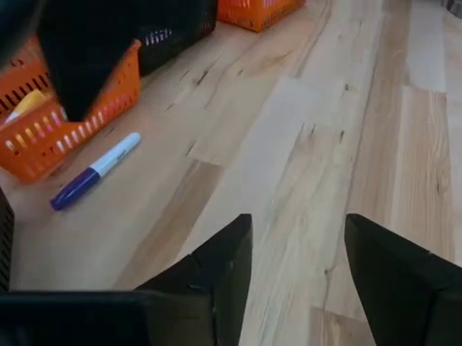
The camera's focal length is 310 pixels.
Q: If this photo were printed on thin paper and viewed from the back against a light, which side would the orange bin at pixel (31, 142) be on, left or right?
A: right
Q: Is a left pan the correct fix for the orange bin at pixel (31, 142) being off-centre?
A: yes
